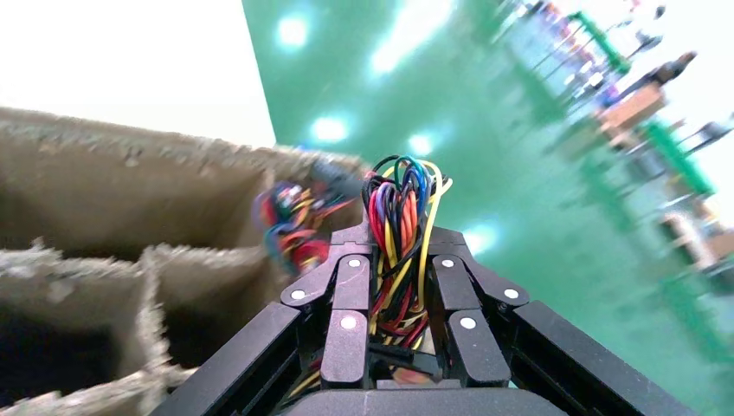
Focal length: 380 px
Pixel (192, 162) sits 301 millimetres from the camera.
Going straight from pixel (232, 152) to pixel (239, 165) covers 14 millimetres.
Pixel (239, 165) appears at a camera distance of 317 millimetres.
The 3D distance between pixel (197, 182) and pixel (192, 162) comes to 23 millimetres.
